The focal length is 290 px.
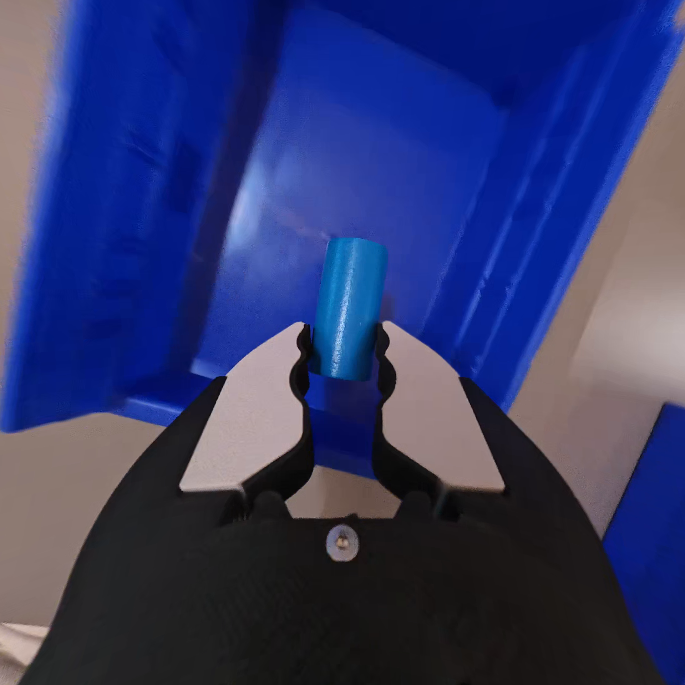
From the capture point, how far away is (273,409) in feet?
0.267

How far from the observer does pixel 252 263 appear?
0.693 feet

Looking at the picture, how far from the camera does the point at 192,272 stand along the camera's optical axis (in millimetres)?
205

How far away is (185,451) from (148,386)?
15.1 cm

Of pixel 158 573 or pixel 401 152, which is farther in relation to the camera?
pixel 401 152

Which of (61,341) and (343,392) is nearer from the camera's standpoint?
(61,341)

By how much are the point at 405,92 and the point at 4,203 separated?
0.280 metres

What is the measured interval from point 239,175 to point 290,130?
4.6cm

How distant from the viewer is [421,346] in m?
0.109

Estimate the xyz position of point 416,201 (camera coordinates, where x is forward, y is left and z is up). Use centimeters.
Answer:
(21.2, -5.4, 10.4)

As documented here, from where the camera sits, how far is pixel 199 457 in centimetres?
6.8

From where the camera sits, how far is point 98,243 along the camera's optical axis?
0.418 feet

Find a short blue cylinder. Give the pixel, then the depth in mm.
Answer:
[346,307], 122 mm

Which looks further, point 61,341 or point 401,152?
point 401,152

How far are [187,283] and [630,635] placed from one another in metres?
0.239

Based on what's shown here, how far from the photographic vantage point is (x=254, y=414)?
7.9 cm

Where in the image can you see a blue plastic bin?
(370, 148)

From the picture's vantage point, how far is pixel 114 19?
0.105 m

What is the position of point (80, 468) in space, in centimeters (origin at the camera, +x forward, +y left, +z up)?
(23.4, 21.3, -10.3)
